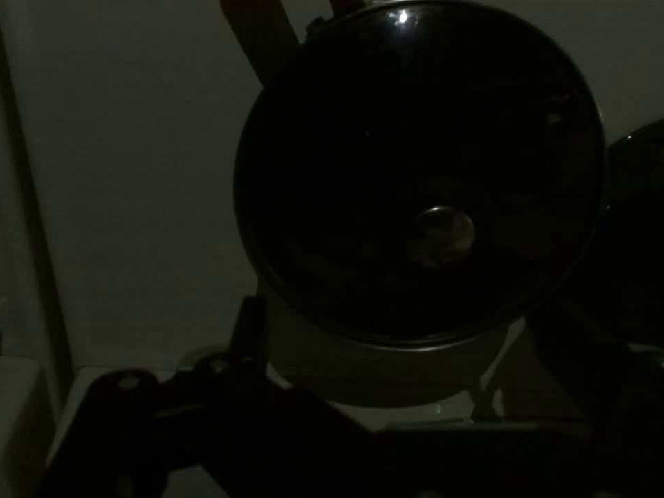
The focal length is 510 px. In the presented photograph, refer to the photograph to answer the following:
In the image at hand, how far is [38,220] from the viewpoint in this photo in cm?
41.2

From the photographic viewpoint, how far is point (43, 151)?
379 mm

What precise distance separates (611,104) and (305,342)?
0.970 ft

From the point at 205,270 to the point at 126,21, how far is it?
0.192 metres

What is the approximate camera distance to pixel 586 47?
1.130 ft

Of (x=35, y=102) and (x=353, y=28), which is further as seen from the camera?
(x=35, y=102)

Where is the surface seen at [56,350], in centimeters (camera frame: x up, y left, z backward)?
(-9.4, 25.6, -46.0)

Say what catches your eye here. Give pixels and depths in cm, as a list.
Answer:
- lid [348, 158]: 26.3 cm

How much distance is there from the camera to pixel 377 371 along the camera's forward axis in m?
0.457

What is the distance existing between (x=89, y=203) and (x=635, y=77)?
16.04 inches

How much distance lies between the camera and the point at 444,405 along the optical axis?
0.467 m

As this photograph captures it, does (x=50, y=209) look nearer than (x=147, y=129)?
No

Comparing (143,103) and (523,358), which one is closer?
(143,103)

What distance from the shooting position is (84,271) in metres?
0.423

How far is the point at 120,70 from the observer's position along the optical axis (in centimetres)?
35.2

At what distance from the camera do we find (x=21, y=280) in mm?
426

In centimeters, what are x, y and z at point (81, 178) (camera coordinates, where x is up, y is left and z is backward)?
(5.5, 19.5, -38.7)

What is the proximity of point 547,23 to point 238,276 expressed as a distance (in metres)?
0.289
